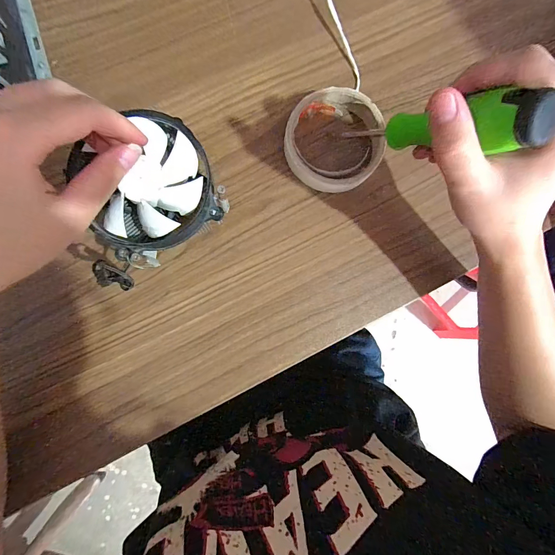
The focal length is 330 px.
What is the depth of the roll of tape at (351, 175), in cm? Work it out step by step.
Edges: (334, 86), (334, 193)
Actual size ≈ 9.6 cm
Apparent size = 193 - 86 = 107 px
Distance from the camera = focal length · actual size / apparent size = 330 · 9.6 / 107 = 29.6 cm
